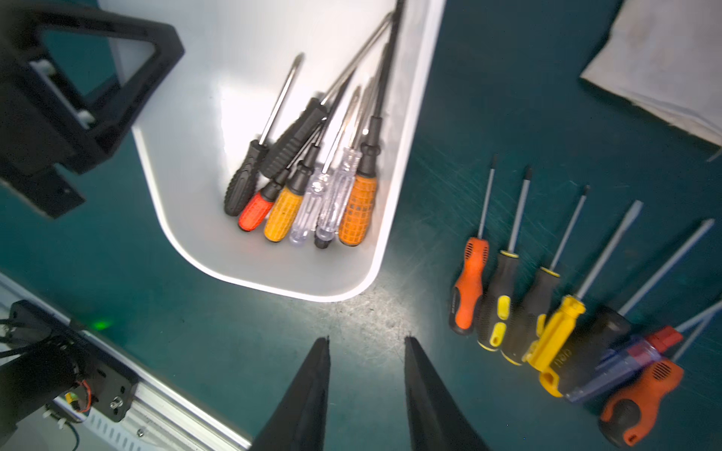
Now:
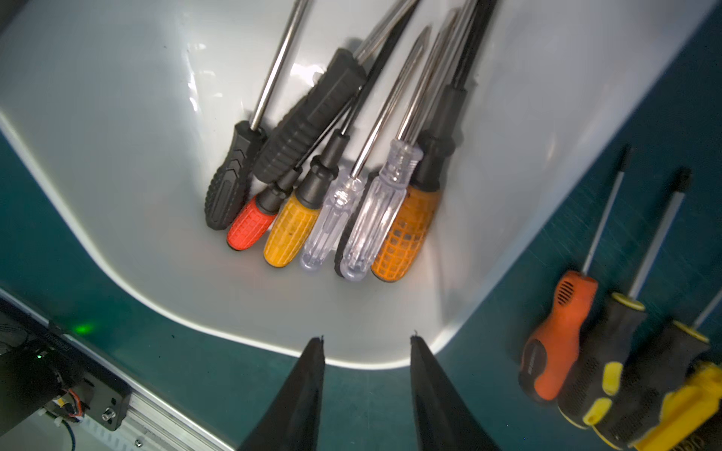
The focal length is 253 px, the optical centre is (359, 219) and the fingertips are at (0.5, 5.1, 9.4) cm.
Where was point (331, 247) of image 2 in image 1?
[311, 227]
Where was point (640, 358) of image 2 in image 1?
[524, 295]
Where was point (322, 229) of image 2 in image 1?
[304, 210]
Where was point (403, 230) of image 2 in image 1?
[355, 204]
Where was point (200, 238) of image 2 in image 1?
[219, 223]
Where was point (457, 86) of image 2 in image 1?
[377, 116]
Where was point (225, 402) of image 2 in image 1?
[225, 381]
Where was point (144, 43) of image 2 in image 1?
[198, 95]
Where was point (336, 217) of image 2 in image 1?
[314, 200]
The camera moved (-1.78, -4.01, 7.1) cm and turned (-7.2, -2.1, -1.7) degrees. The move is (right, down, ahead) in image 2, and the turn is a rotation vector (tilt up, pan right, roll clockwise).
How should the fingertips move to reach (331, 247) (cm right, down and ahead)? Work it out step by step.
In image 1: (311, 227)
Lens distortion: small
Corrected for the turn = (311, 227) rotated by (7.2, 2.1, 1.7) degrees = (321, 194)
Parallax in y = 194 - 247 = -53 px
Pixels from centre = 194 - 219 = -25 px
Depth = (focal length · move down - pixels from centre · move ahead) / parallax = (253 · (-4.01) - (-25) · 7.1) / (-53) = (-1014.53 - (-177.5)) / (-53) = -837.03 / (-53) = 15.8 cm
Right of the camera = (x - centre x) · depth / focal length = (331 - 359) · 15.8 / 253 = -1.7 cm
Down from the camera = (y - centre y) · depth / focal length = (247 - 219) · 15.8 / 253 = 1.7 cm
Offset = (right, down, depth) - fingertips = (-1.7, 1.7, 15.8) - (0.5, 5.1, 9.4) = (-2.2, -3.4, 6.4) cm
Would the fingertips close on that exact spot? no
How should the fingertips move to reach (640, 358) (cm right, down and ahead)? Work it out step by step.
In image 1: (524, 295)
Lens distortion: small
Corrected for the turn = (524, 295) rotated by (7.2, 2.1, 1.7) degrees = (530, 268)
Parallax in x = 530 - 640 = -110 px
Pixels from centre = 530 - 359 = 171 px
Depth = (focal length · move right - pixels from centre · move ahead) / parallax = (253 · (-1.78) - 171 · 7.1) / (-110) = (-450.34 - 1214.1) / (-110) = -1664.44 / (-110) = 15.1 cm
Right of the camera ≈ 16.8 cm
Down from the camera ≈ 7.8 cm
Offset = (right, down, depth) - fingertips = (16.8, 7.8, 15.1) - (0.5, 5.1, 9.4) = (16.3, 2.7, 5.7) cm
Would the fingertips close on that exact spot? no
